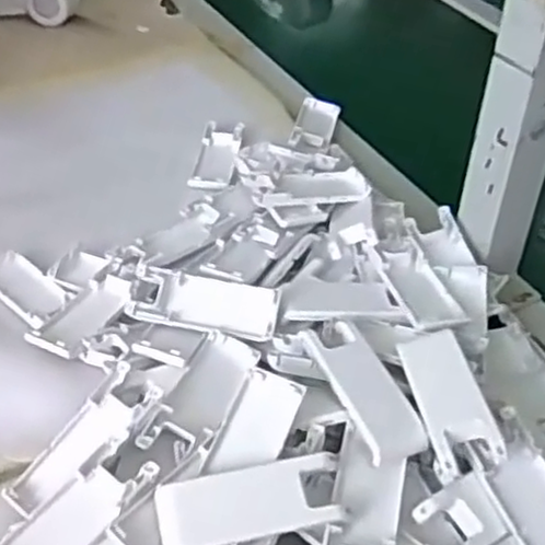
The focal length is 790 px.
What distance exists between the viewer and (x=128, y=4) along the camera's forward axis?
1018mm

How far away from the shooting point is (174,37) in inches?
37.77

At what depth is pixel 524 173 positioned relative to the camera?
0.579 m

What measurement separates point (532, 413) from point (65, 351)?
310mm

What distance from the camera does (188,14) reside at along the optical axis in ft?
3.267

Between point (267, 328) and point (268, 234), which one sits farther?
point (268, 234)

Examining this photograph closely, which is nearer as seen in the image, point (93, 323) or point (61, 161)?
point (93, 323)

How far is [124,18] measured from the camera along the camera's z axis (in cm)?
99.5

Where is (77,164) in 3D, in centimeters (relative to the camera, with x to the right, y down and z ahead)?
(-18.3, -10.1, 73.5)

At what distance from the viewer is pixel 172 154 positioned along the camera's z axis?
2.464 feet

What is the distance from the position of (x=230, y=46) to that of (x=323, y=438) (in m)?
0.591

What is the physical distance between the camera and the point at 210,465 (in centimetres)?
46.5

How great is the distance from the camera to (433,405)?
48.7 cm

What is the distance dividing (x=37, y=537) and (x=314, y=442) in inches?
6.50

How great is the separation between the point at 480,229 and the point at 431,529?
9.68 inches

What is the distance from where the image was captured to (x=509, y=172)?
1.877 ft

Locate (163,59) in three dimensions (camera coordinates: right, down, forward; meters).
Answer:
(-0.128, -0.251, 0.920)

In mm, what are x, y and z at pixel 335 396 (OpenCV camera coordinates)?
(39, 76, 497)

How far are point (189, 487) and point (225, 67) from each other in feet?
1.897

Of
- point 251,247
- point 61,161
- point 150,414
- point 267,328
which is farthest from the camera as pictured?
point 61,161

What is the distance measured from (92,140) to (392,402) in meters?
0.422

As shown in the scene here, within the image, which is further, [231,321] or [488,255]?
[488,255]

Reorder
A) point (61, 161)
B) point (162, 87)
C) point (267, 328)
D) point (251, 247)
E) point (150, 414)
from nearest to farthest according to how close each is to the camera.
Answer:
point (150, 414), point (267, 328), point (251, 247), point (61, 161), point (162, 87)
